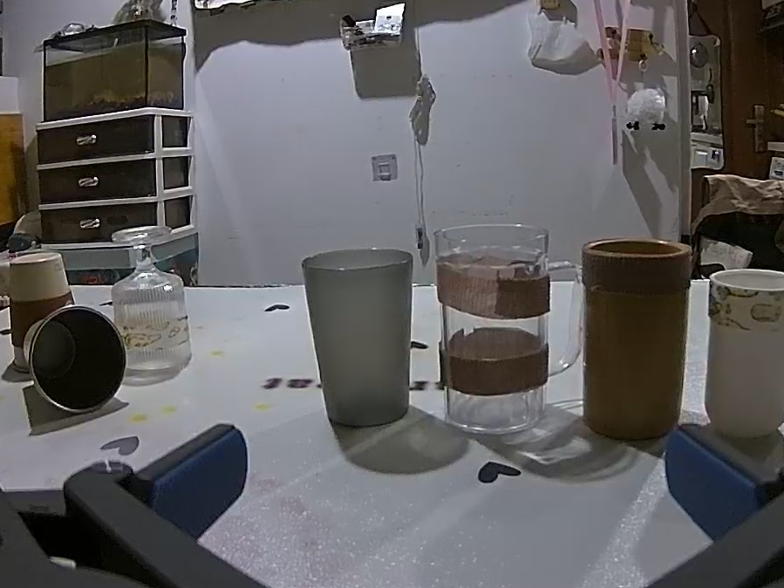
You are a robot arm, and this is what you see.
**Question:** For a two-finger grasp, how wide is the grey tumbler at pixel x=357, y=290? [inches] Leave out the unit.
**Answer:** 2.5

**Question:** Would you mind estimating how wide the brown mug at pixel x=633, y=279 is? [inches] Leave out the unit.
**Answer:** 2.5

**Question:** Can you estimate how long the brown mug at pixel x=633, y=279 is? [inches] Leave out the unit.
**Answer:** 5.2

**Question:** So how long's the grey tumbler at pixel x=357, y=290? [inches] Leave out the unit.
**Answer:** 4.9

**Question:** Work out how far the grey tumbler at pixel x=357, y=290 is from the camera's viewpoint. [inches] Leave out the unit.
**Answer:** 16.0

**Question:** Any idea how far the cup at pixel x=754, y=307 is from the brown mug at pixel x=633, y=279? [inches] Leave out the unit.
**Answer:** 3.0

